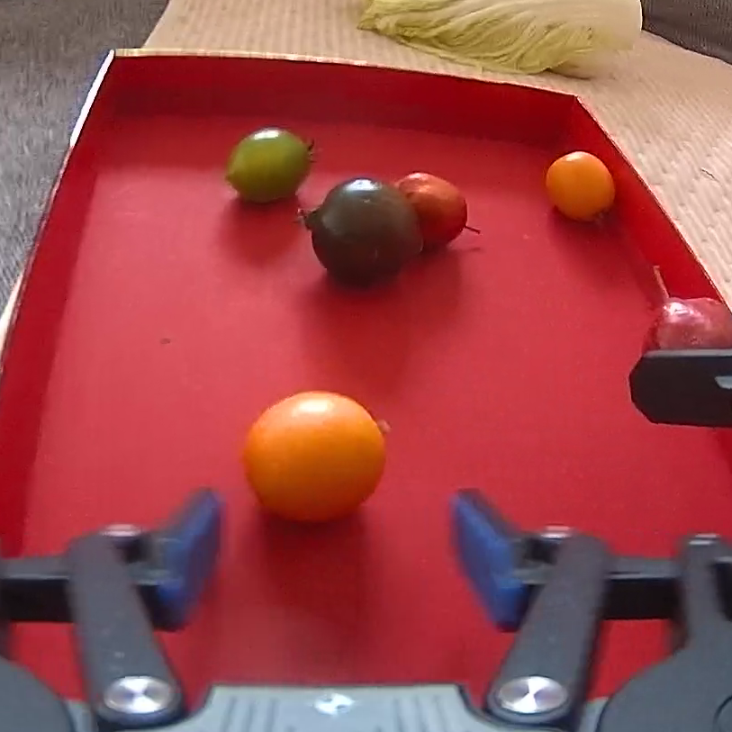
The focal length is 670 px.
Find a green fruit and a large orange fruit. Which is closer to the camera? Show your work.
Green fruit: at (269, 165), depth ~ 25.4 cm
Large orange fruit: at (314, 455), depth ~ 16.0 cm
Depths: 16.0 < 25.4
Closer: large orange fruit
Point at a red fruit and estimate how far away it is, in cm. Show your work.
Location: (436, 207)
Edges: (420, 172), (450, 241)
Size in pixels = sqrt((450 - 420)**2 + (241 - 172)**2) = 75 px
Physical size ~ 2.9 cm
Distance from the camera = focal length * physical size / size in pixels = 670 * 2.9 / 75 = 25.9 cm
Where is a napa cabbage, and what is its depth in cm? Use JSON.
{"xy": [499, 12], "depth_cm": 39.0}
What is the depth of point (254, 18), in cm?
40.5
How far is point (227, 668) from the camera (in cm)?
14.8
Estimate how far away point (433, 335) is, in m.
0.23
